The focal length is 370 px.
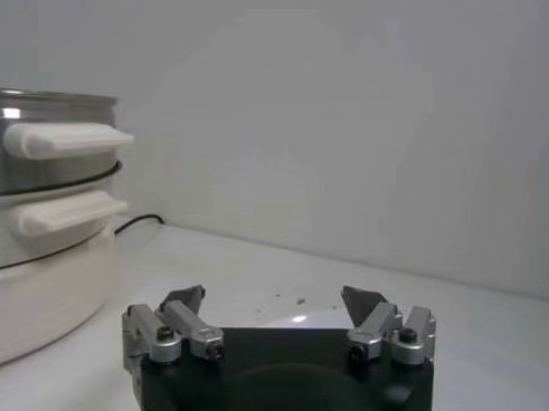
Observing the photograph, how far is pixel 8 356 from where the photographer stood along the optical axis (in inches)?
11.23

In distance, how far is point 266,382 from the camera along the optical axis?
12.9cm

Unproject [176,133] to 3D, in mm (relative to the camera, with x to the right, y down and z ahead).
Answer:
(-169, -123, 618)

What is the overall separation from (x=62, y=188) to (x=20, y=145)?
0.05 metres

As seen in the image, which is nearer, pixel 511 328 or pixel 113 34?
pixel 511 328

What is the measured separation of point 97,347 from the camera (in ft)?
1.08

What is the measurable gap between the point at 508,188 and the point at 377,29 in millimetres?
267

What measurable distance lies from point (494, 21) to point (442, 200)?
0.737 ft

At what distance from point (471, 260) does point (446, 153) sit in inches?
6.09

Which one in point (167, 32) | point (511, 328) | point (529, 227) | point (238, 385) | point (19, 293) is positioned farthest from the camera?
point (167, 32)

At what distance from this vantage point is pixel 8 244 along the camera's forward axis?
0.26 m

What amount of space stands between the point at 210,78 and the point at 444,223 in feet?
1.35

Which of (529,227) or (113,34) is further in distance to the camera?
(113,34)

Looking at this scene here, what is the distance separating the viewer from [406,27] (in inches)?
18.75

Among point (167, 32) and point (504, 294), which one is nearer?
point (504, 294)

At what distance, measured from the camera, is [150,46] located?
0.60 metres

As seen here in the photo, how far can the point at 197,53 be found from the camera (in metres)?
0.58

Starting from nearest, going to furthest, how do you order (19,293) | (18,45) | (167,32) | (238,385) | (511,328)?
(238,385) < (19,293) < (511,328) < (167,32) < (18,45)

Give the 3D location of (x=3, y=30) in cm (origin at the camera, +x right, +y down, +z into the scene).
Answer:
(-53.2, -34.4, 68.9)

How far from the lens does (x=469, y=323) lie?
1.426ft

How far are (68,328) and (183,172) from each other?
0.35 meters

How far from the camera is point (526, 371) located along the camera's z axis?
1.184 feet

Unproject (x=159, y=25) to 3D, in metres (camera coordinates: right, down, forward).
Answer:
(-0.188, -0.294, 0.587)
